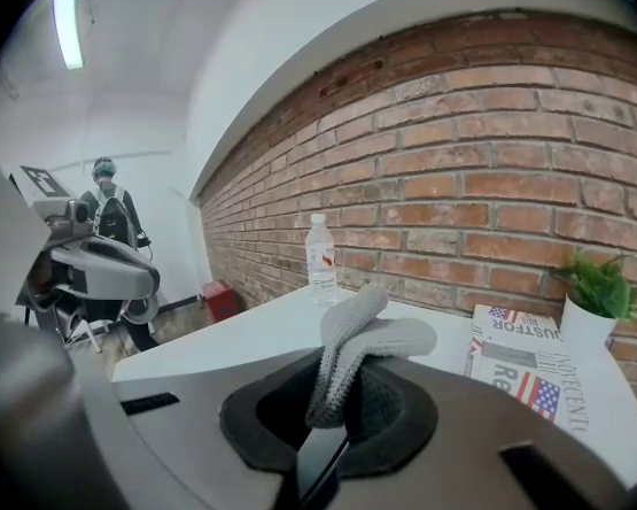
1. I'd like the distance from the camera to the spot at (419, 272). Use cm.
Roughly 35.5 centimetres
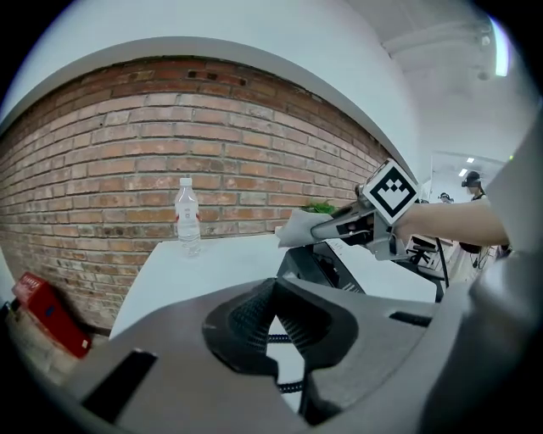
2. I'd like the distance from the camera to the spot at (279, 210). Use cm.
Roughly 57.6 centimetres
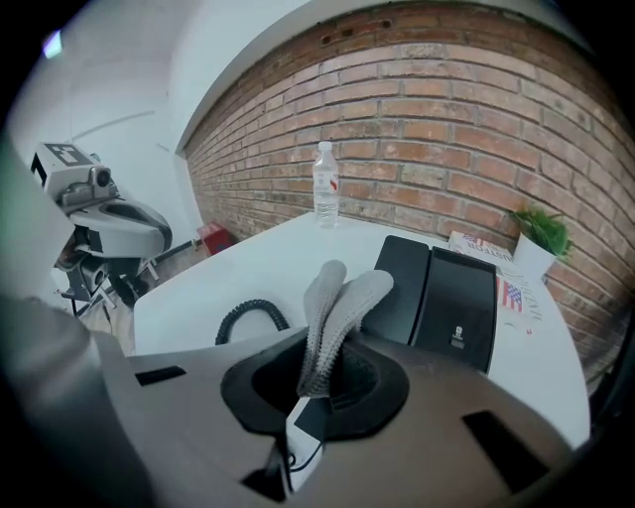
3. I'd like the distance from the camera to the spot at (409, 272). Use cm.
Roughly 12.3 centimetres
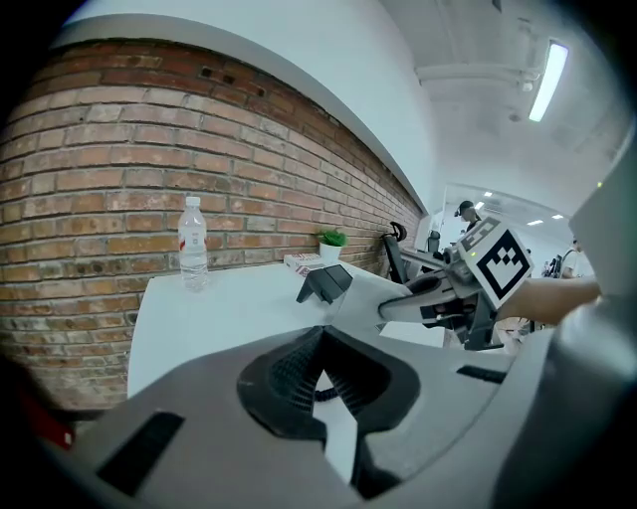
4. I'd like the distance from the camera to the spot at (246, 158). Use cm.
Roughly 41.1 centimetres
